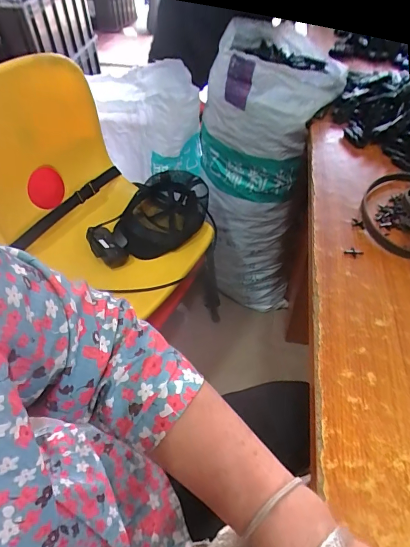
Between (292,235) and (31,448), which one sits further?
(292,235)

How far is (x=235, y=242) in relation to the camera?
101.4cm

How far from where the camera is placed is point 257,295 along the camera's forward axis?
1.17m

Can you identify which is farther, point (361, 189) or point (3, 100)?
point (3, 100)

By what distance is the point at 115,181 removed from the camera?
34.70 inches

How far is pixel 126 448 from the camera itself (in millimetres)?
398

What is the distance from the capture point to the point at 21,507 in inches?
7.31

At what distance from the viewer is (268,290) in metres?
1.17

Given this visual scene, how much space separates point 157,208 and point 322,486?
0.69 metres

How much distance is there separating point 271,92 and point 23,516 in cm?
78.3

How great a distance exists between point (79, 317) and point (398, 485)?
0.29 m

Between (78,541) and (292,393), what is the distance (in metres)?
0.29

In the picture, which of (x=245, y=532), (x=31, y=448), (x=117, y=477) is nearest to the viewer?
(x=31, y=448)

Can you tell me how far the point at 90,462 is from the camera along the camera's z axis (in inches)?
14.91

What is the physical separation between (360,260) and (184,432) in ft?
1.13

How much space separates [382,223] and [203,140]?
1.742 ft

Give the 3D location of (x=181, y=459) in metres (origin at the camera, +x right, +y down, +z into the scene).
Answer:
(-0.017, 0.130, 0.266)

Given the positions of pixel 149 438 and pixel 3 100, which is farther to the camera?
pixel 3 100

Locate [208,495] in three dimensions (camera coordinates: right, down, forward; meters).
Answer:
(0.002, 0.151, 0.258)

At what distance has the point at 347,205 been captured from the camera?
59.0 cm

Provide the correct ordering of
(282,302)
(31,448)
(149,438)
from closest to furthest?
1. (31,448)
2. (149,438)
3. (282,302)

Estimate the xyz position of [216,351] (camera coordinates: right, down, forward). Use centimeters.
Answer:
(3.8, 25.1, 123.0)

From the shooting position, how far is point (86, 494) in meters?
0.34
